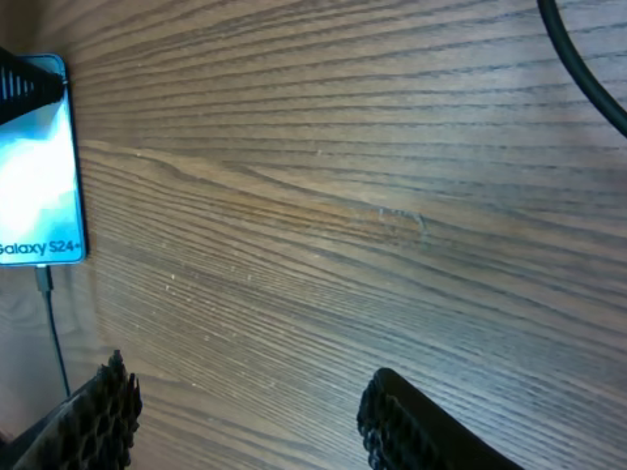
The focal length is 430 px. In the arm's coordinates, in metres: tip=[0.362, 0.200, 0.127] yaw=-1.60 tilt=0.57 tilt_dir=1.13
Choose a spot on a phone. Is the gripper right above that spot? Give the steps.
Phone: pixel (26, 150)
Going straight down, the gripper lands at: (402, 255)
Error right in the image: about -0.286 m
Error up in the image: about 0.048 m
Image right, in the arm's axes = (cos(yaw), sin(yaw)) = (cos(-1.60), sin(-1.60)) = (-0.029, -1.000)
Image up, in the arm's axes = (-sin(yaw), cos(yaw)) = (1.000, -0.029)
Move = error right * image right + error up * image up = -0.286 * (-0.029, -1.000) + 0.048 * (1.000, -0.029) = (0.056, 0.285) m
New position = tip + move = (0.362, 0.200) + (0.056, 0.285) = (0.418, 0.485) m
Distance to move = sqrt(0.056^2 + 0.285^2) = 0.290 m
Lined up (within 0.02 m)? 0.290 >= 0.02, so no
